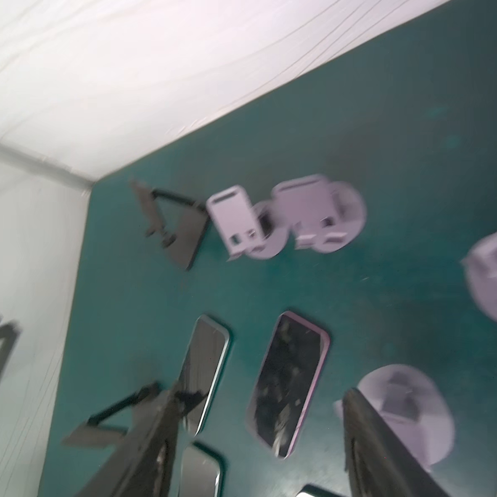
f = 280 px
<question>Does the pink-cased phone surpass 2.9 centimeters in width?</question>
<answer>Yes.</answer>
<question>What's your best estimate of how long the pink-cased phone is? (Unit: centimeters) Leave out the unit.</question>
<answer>15.2</answer>
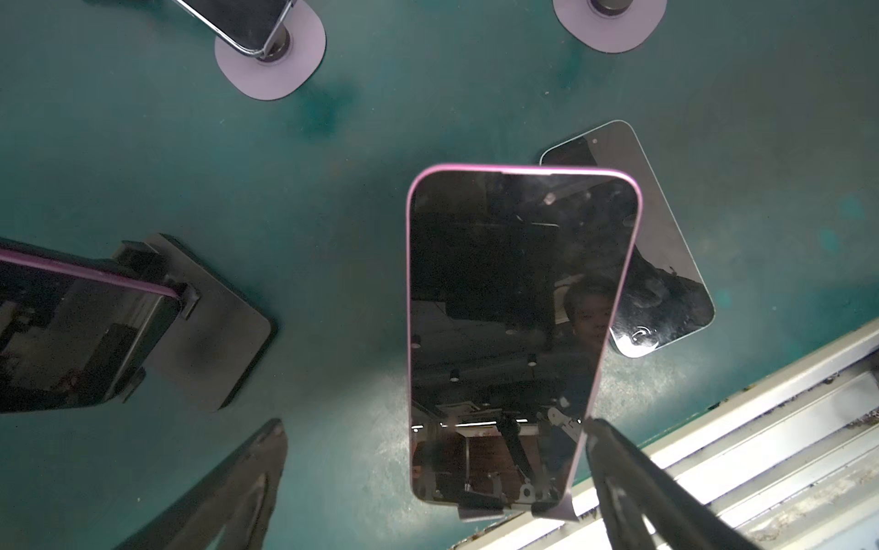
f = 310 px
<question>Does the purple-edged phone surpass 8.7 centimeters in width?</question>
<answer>No.</answer>
